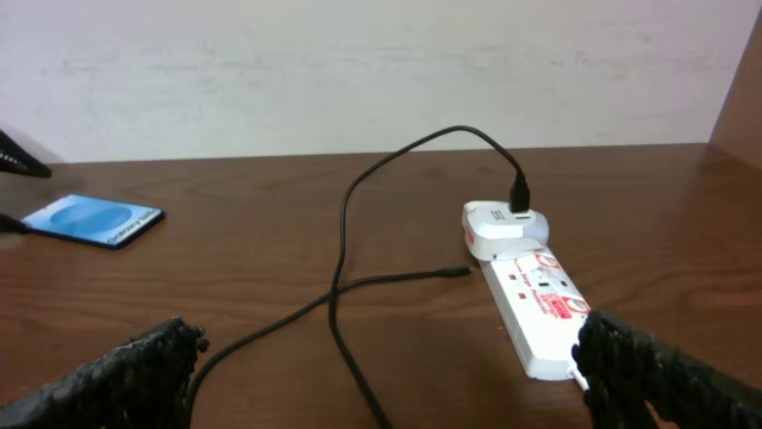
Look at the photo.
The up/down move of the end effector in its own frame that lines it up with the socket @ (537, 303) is 12 cm down.
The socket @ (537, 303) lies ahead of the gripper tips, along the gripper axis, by 17 cm.
